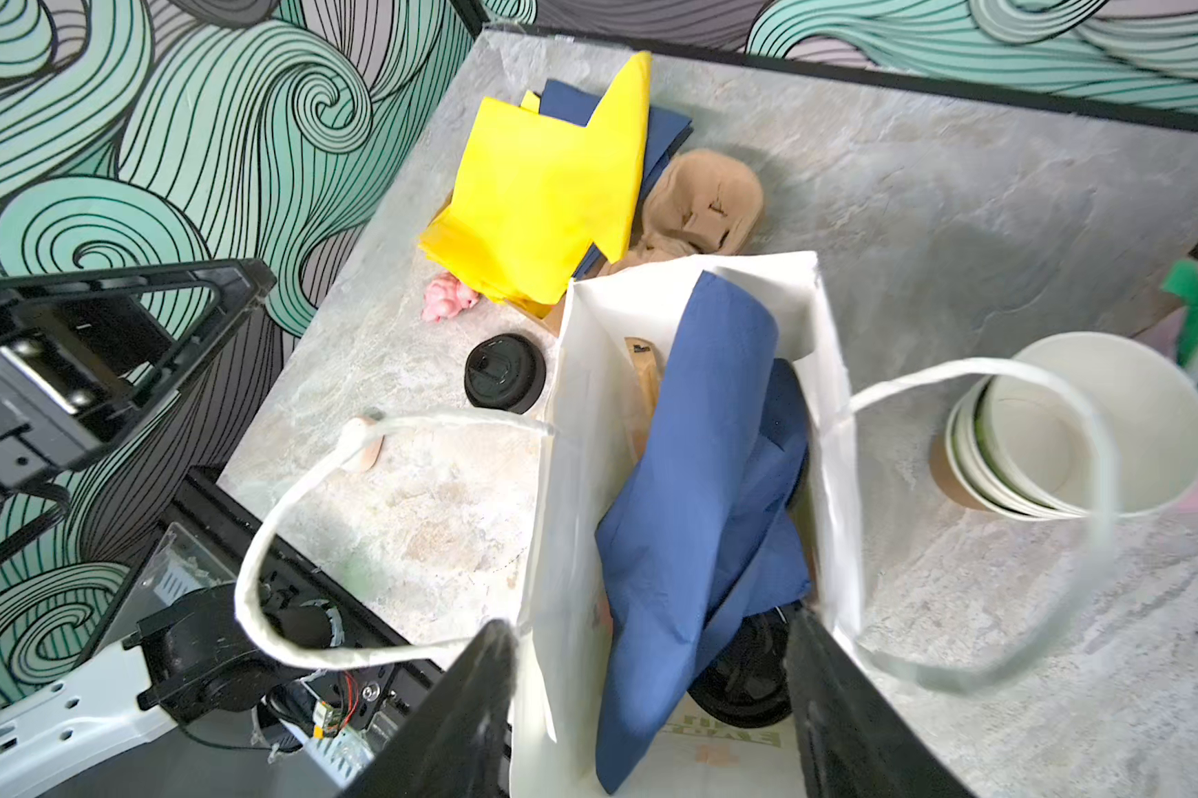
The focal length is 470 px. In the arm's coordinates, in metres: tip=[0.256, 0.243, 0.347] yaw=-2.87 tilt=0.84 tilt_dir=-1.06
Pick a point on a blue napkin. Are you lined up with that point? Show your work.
Blue napkin: pixel (700, 551)
Going straight down, the gripper lands at: (709, 598)
Offset right in the picture ≈ -0.002 m
Offset up in the picture ≈ 0.017 m
Picture right, in the arm's axes = (cos(yaw), sin(yaw)) = (cos(-2.87), sin(-2.87)) = (-0.963, -0.268)
Picture up, in the arm's axes = (-sin(yaw), cos(yaw)) = (0.268, -0.963)
Move = offset right × picture right + offset up × picture up = -0.002 × (-0.963, -0.268) + 0.017 × (0.268, -0.963) = (0.006, -0.016) m
Goal = tip + move = (0.256, 0.243) + (0.006, -0.016) = (0.262, 0.227) m
Length of the move = √(0.006² + (-0.016)²) = 0.017 m
Lined up (within 0.02 m)? 0.017 < 0.02, so yes
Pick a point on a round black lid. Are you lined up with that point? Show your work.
Round black lid: pixel (502, 367)
Going straight down, the gripper lands at: (709, 598)
Offset right in the picture ≈ -0.236 m
Offset up in the picture ≈ 0.194 m
Picture right, in the arm's axes = (cos(yaw), sin(yaw)) = (cos(-2.87), sin(-2.87)) = (-0.963, -0.268)
Picture up, in the arm's axes = (-sin(yaw), cos(yaw)) = (0.268, -0.963)
Move = offset right × picture right + offset up × picture up = -0.236 × (-0.963, -0.268) + 0.194 × (0.268, -0.963) = (0.279, -0.124) m
Goal = tip + move = (0.256, 0.243) + (0.279, -0.124) = (0.535, 0.119) m
Length of the move = √(0.279² + (-0.124)²) = 0.305 m
Lined up (within 0.02 m)? 0.305 ≥ 0.02, so no
